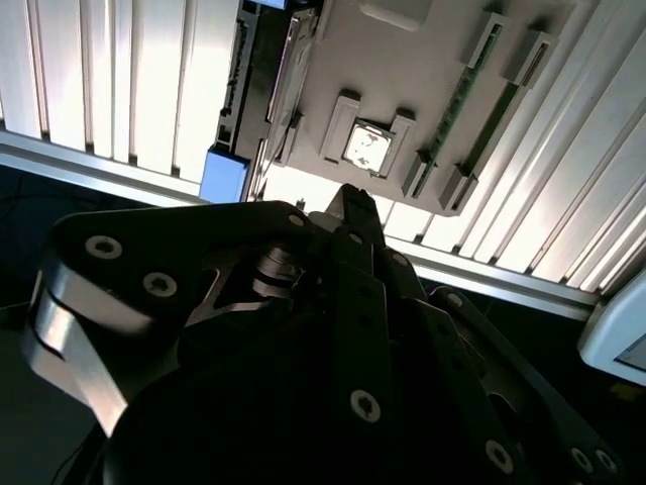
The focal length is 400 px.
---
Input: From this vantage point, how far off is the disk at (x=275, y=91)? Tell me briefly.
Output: Roughly 6.9 inches from the viewpoint.
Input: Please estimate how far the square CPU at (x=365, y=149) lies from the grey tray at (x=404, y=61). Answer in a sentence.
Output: The distance is about 2.8 inches.
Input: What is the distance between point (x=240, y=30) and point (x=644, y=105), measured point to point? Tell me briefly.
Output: Best guess: 12.8 inches.
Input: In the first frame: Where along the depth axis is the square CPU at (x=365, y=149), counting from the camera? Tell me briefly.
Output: Looks like 13.0 inches.
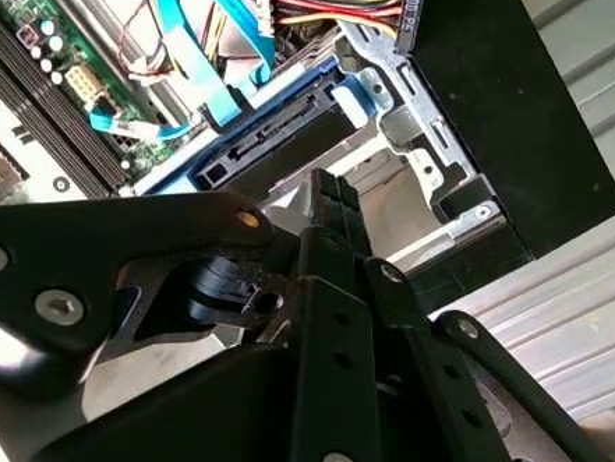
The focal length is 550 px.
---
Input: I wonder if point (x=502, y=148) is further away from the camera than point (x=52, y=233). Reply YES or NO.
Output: YES
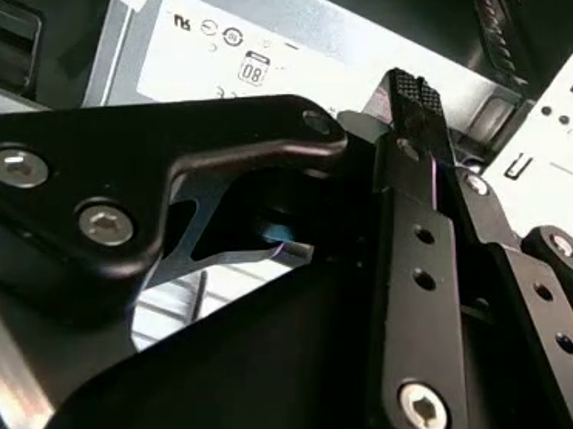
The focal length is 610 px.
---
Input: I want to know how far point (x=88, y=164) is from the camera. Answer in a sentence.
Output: I'd say 3.3 inches.
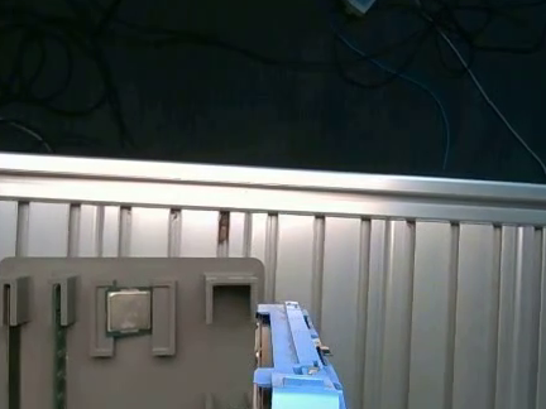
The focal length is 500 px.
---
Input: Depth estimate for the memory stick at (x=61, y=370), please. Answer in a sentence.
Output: I'd say 14.5 inches.
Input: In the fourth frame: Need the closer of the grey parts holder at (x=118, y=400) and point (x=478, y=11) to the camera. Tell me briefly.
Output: The grey parts holder at (x=118, y=400), I think.
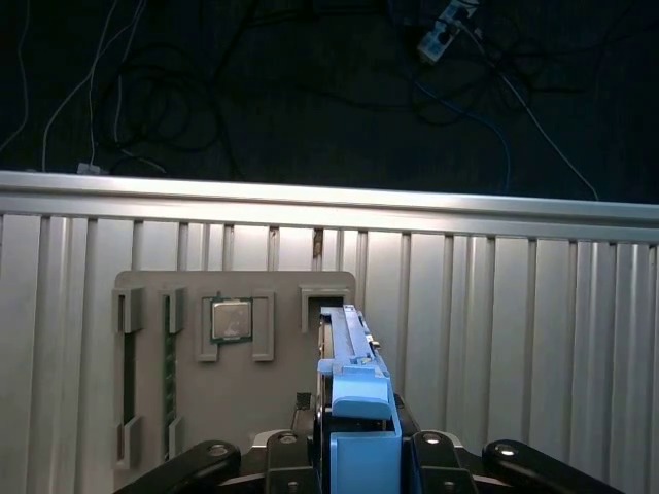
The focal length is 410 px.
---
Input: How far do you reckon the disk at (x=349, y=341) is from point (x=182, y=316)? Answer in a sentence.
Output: I'd say 8.7 inches.
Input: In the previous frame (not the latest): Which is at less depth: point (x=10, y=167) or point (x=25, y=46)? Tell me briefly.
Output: Going with point (x=10, y=167).
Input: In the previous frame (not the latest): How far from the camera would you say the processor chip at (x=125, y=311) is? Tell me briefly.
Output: 15.0 inches or so.
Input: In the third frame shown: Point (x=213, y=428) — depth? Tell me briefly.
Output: Close to 2.5 inches.
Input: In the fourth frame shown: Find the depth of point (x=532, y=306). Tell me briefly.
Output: Somewhere near 17.3 inches.
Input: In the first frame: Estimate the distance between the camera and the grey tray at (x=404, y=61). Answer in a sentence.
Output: I'd say 11.8 inches.
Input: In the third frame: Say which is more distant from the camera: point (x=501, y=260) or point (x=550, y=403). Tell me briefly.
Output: Point (x=501, y=260), by depth.
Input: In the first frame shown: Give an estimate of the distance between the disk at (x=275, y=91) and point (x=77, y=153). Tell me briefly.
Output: Best guess: 10.9 inches.
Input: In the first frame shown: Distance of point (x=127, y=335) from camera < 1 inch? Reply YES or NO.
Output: NO
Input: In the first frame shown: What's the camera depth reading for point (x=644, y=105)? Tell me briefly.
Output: Close to 12.3 inches.
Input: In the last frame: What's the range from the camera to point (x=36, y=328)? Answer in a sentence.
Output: I'd say 13.9 inches.
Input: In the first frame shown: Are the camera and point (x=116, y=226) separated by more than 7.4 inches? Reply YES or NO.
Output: NO
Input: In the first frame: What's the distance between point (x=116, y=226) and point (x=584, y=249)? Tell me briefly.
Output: ~16.7 inches
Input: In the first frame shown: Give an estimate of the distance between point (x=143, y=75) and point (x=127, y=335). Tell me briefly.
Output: About 12.5 inches apart.
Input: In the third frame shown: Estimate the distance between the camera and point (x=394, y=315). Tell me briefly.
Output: Close to 3.0 inches.
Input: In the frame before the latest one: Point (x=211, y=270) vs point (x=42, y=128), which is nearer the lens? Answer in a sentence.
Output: The closer one is point (x=211, y=270).
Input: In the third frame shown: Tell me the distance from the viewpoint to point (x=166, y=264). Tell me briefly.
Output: 3.8 inches from the camera.
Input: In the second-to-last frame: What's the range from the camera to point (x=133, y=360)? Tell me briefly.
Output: About 15.2 inches.
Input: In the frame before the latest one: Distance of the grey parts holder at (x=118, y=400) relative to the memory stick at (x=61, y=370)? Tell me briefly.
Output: Close to 2.0 inches.
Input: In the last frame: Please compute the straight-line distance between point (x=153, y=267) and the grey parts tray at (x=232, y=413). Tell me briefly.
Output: 5.7 inches or so.
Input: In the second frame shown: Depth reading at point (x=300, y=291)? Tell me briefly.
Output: Close to 3.9 inches.
